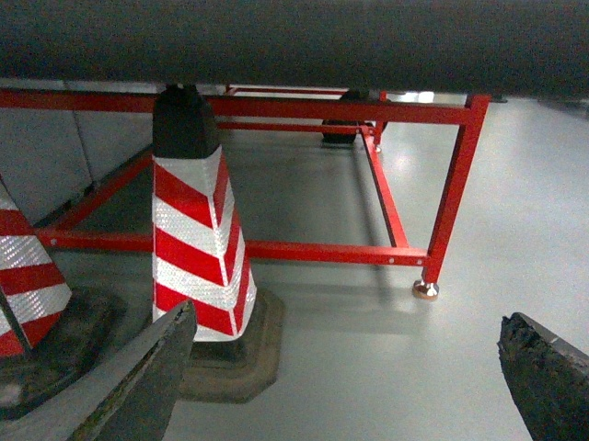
Input: How far does the spot at [415, 72] lie from the point of view of this shot?
Output: ~10.7in
Input: closest to cam between the spot at [363, 243] and the spot at [116, 385]?
Output: The spot at [116, 385]
Input: Give the 3D distance separating the spot at [8, 49] and the spot at [536, 361].
Output: ~14.9in
Input: Which is nearer to the camera, would you say: the spot at [536, 361] or the spot at [300, 36]?
Output: The spot at [536, 361]
Input: Now find how far the spot at [300, 36] is from the spot at [363, 243].
Output: ~46.6in
